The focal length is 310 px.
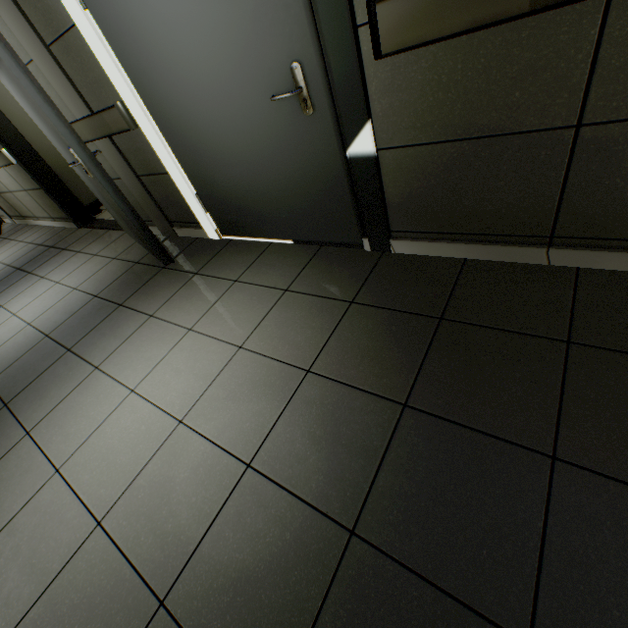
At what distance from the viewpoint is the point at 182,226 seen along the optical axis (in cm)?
322

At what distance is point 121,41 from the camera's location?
1923 mm

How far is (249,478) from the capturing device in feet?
4.25

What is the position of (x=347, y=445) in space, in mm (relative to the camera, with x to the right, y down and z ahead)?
(136, 531, 1263)

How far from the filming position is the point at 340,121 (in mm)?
1605

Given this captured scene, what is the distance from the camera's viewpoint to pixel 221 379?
1.73 meters

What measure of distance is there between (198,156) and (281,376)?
1776 mm

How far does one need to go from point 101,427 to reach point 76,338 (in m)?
1.16

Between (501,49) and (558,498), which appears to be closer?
(558,498)

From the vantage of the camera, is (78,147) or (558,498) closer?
(558,498)

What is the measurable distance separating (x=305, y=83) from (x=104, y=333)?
2239mm

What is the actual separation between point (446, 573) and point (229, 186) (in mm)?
2494

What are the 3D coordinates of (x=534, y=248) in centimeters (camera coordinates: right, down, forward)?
(109, -32, 155)

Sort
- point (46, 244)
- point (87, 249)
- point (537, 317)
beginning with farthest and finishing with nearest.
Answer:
1. point (46, 244)
2. point (87, 249)
3. point (537, 317)

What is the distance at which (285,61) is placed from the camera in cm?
152

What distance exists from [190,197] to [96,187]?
868 mm

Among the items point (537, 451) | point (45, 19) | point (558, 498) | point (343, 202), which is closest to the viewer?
point (558, 498)

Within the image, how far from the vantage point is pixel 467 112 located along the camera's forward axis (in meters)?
1.31

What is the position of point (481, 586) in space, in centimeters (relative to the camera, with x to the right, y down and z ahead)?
(47, 76, 88)

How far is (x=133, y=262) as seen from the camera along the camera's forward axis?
3246 mm

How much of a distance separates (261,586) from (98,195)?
361cm

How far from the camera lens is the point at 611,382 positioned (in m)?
1.13

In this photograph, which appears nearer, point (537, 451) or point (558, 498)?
point (558, 498)
